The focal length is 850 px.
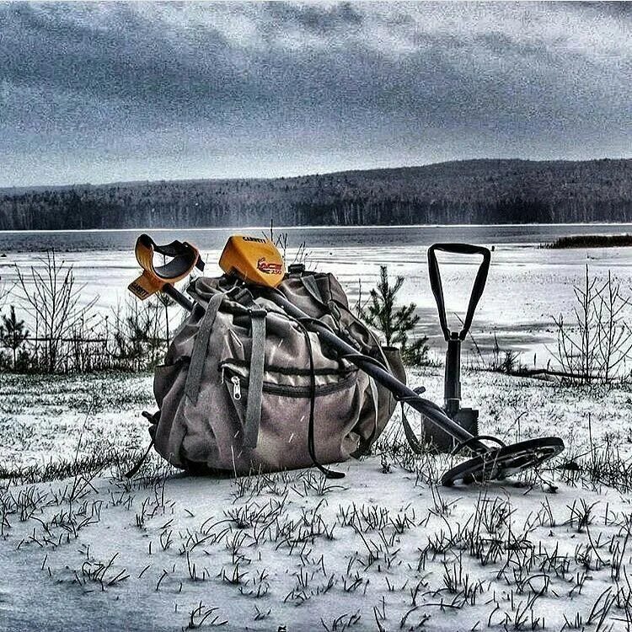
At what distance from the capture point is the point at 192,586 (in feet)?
8.08

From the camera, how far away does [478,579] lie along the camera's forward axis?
2.47 metres

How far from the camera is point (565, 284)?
19656mm

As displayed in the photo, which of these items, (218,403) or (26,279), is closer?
(218,403)

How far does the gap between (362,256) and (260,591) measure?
31.7m

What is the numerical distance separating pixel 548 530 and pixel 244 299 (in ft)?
5.02

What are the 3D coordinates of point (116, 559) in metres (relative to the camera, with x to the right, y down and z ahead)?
(-0.62, 0.76, 2.65)

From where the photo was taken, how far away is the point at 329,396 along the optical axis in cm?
348

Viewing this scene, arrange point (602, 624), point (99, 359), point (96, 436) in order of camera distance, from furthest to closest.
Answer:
point (99, 359) → point (96, 436) → point (602, 624)

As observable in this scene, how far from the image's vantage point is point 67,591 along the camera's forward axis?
2441mm

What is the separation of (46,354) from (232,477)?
269 inches

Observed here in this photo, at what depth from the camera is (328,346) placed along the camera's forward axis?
3605mm

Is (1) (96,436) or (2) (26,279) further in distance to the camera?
(2) (26,279)

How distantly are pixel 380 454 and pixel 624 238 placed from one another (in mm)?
37801

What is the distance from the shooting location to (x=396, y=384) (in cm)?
345

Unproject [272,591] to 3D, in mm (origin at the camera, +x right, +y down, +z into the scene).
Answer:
(-123, 783, 2414)

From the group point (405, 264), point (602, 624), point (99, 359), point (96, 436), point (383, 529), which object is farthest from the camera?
point (405, 264)

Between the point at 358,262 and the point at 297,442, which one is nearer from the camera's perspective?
the point at 297,442

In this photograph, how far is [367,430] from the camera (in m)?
3.73

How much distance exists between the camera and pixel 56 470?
13.3ft

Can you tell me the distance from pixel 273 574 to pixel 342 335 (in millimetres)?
1439

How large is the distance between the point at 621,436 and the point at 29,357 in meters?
6.92

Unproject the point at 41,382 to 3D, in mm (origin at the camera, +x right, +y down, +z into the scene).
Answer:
(-2544, 621, 7871)
